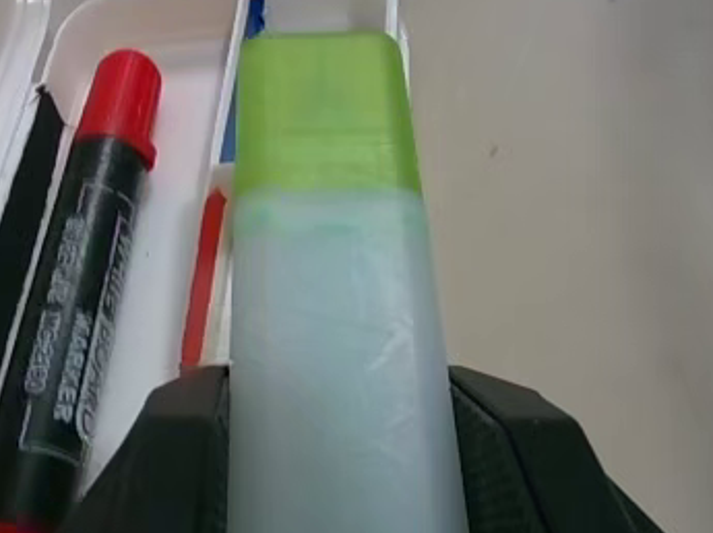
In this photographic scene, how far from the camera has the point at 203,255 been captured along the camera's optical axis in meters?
0.165

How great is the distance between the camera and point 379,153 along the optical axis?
115 mm

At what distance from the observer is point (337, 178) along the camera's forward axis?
0.363ft

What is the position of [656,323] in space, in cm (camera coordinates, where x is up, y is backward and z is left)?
(-1.0, -15.1, -5.3)

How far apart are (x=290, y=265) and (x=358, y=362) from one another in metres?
0.017

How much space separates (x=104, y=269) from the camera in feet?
0.516

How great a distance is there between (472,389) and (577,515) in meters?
0.025

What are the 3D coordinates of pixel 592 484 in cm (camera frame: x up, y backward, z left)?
(-1.9, -7.2, -2.1)

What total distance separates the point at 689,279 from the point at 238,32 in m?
0.116

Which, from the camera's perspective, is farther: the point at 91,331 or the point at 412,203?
the point at 91,331

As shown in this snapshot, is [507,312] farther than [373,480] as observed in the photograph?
Yes

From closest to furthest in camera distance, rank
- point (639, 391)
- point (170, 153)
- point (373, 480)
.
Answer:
point (373, 480) → point (639, 391) → point (170, 153)

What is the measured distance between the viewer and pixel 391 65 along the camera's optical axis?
13.1 cm

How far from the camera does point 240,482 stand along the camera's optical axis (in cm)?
8.4

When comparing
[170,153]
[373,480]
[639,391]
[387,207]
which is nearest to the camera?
[373,480]

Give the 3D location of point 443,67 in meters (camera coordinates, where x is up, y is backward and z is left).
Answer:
(0.045, -0.194, -0.019)

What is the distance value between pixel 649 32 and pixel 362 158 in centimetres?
10.8

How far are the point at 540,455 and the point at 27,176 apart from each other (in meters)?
0.138

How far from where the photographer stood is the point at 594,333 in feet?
0.497

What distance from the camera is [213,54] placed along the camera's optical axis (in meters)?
0.208

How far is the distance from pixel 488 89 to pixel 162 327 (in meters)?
0.089

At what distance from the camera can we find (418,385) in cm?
9.1
